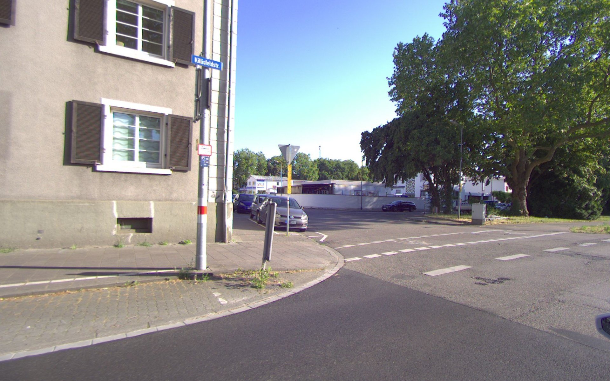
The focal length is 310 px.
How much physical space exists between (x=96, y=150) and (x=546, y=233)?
1688cm

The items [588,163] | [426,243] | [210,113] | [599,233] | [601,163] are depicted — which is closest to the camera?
[210,113]

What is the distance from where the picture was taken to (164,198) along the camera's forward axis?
332 inches

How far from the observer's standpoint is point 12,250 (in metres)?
6.67

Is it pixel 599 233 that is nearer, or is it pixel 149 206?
pixel 149 206

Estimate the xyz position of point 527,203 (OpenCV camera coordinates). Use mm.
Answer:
(23545, 1066, 33455)

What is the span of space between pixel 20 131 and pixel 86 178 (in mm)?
1557

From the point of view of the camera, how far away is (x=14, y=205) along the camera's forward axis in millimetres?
6861

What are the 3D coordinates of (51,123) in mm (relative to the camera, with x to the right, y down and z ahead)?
(-5893, -1527, 7217)

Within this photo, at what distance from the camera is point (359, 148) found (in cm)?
3148

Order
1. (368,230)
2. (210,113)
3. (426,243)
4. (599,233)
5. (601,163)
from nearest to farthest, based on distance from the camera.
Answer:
(210,113) < (426,243) < (368,230) < (599,233) < (601,163)

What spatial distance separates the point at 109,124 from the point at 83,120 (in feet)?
2.06

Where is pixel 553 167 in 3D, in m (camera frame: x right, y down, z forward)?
(23.04, -2.30, 29.28)

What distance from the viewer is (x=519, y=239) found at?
1137 cm

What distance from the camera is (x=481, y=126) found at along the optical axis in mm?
23636

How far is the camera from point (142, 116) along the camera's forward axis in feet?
27.6

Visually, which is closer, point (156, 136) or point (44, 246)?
point (44, 246)

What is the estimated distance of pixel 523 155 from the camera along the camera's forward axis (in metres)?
27.7

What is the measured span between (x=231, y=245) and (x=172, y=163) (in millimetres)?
2698

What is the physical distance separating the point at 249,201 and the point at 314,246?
50.6 ft

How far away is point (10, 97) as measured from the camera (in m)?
6.86

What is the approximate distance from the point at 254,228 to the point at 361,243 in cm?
450
